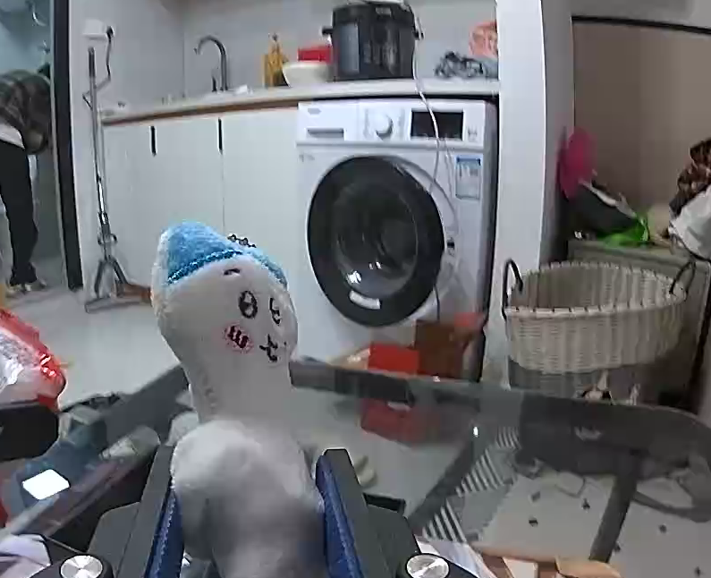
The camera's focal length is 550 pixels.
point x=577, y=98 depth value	1.7 m
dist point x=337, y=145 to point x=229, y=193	0.6 m
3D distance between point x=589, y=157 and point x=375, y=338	0.9 m
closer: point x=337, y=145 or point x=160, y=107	Point x=337, y=145
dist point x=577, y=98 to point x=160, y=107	1.6 m
